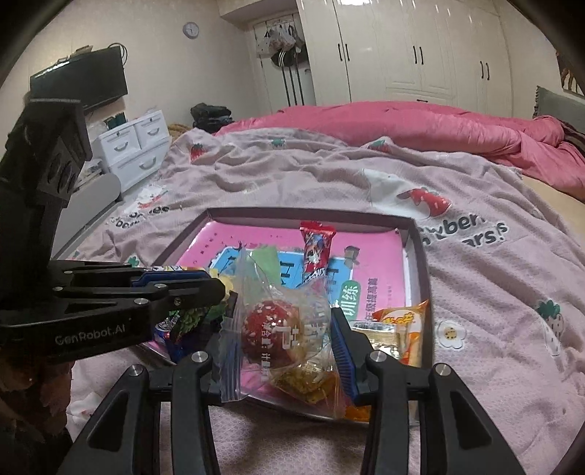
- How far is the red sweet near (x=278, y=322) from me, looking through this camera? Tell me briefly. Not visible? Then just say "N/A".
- Depth: 0.100 metres.
